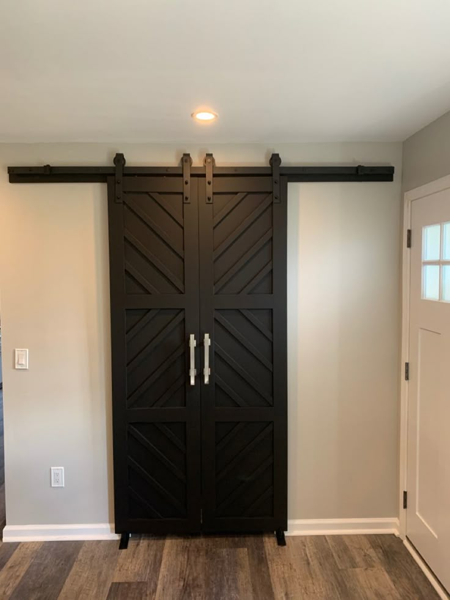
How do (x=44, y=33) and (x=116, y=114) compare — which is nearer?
(x=44, y=33)

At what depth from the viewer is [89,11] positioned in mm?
1221

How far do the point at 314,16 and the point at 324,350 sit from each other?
5.90 feet

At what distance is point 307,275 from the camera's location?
2.54 metres

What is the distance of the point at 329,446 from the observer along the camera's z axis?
2586 mm

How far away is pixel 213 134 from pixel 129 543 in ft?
8.20

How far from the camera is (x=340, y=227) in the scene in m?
2.53

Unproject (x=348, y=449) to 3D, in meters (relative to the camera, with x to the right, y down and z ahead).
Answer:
(0.78, 0.94, 2.59)

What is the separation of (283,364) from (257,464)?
0.64 meters

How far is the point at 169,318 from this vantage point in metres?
2.47

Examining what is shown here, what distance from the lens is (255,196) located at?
2449 mm

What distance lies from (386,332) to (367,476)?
0.92 m

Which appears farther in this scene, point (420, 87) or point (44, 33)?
point (420, 87)

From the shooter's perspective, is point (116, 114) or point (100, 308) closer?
point (116, 114)

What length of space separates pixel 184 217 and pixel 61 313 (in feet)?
3.15

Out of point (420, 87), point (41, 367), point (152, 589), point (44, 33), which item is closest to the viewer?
point (44, 33)

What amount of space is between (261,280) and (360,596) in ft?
5.69

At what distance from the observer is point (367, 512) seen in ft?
8.57

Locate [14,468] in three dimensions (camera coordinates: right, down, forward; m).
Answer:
(-1.31, 1.05, 2.57)

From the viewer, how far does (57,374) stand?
2545mm

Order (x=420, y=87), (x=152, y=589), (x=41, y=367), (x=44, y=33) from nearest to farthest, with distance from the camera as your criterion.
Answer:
(x=44, y=33), (x=420, y=87), (x=152, y=589), (x=41, y=367)

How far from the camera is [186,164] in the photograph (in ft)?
7.95

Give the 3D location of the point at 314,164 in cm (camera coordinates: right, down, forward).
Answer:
(55, -83, 251)
